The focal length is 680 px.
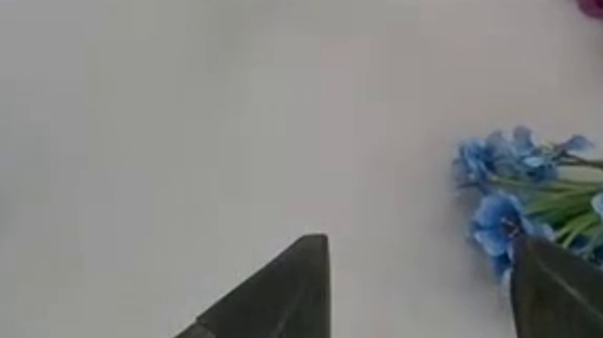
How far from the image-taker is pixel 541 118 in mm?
396

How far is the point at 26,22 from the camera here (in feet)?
1.253

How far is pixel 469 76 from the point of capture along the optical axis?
1.336ft

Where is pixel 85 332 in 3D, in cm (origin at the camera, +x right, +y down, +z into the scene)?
(-8.7, 6.7, 28.6)

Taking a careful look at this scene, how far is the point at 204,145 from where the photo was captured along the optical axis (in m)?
0.350

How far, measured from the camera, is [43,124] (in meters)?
0.344

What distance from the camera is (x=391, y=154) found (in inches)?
14.30

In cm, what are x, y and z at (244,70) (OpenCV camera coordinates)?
(-3.1, -5.5, 38.4)

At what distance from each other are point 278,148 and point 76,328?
5.10 inches

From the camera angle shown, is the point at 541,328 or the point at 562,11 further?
the point at 562,11

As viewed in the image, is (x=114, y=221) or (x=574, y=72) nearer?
(x=114, y=221)

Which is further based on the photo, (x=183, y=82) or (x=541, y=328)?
(x=183, y=82)

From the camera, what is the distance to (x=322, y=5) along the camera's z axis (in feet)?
1.396

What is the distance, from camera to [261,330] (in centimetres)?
7.4

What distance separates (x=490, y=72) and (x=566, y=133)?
60 millimetres

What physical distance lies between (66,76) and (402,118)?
18.0cm

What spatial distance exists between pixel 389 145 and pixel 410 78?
0.054 meters

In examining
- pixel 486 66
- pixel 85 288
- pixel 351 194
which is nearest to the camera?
pixel 85 288

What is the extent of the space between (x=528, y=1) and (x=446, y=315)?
0.836 feet

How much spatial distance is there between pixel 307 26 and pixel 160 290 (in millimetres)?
190

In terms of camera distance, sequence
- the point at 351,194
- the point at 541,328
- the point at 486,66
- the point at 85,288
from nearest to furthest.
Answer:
the point at 541,328 < the point at 85,288 < the point at 351,194 < the point at 486,66

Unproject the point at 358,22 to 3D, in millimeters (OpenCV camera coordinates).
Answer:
(36, -92, 423)

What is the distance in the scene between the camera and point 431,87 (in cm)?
39.8
